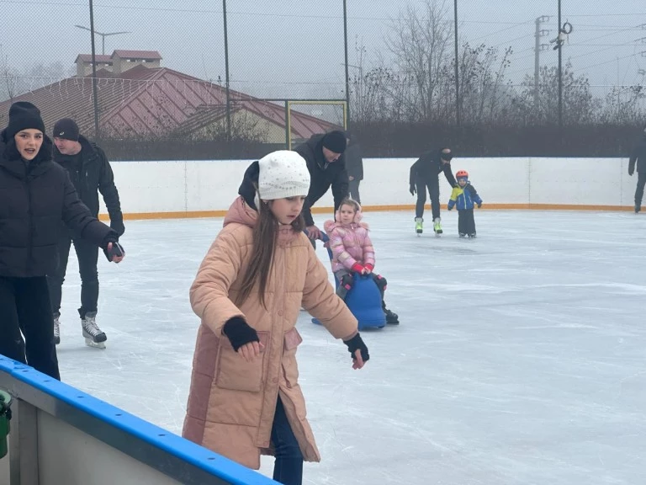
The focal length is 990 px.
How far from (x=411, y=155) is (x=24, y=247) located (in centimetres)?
1702

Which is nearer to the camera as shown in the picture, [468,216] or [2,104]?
[468,216]

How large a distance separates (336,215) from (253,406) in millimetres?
4122

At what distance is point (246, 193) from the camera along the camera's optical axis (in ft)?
8.97

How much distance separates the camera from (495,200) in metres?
19.7

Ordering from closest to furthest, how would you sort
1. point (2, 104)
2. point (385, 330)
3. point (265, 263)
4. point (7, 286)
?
point (265, 263) < point (7, 286) < point (385, 330) < point (2, 104)

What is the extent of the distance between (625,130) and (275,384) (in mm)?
19118

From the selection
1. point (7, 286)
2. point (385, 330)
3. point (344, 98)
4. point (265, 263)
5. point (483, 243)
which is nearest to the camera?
point (265, 263)

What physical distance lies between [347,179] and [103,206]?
9.79 m

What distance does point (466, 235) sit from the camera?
1326 centimetres

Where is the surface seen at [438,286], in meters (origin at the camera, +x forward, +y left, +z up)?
(8.39, -0.98, -0.37)

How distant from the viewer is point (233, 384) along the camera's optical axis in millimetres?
2611

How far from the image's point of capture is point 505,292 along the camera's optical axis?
8.03 meters

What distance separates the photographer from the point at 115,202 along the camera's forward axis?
18.5ft

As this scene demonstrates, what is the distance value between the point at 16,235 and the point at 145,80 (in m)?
13.5

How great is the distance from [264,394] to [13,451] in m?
0.67

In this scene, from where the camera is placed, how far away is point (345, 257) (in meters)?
6.48

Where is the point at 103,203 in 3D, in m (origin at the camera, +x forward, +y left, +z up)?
(15.54, 3.45, 0.61)

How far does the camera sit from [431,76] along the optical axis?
20.1m

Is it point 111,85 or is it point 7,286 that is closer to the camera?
point 7,286

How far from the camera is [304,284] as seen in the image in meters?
2.80

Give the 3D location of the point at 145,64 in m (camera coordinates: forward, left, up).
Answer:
(16.66, 2.99, 2.99)

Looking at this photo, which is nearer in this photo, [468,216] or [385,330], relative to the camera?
[385,330]
